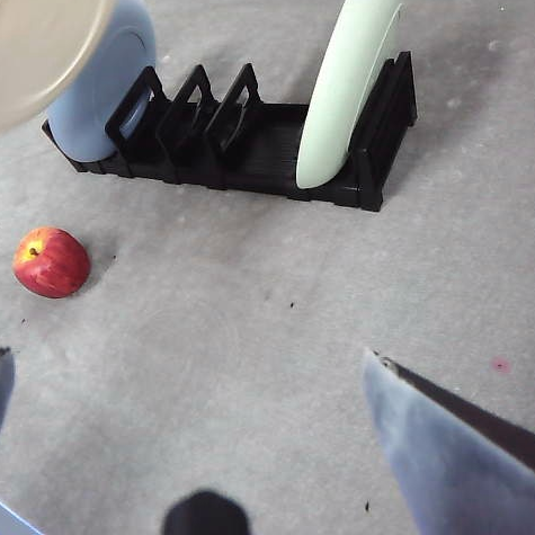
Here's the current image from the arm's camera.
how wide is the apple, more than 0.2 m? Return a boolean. false
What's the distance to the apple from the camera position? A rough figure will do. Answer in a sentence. From where the picture was taken, the apple is about 0.50 m away.
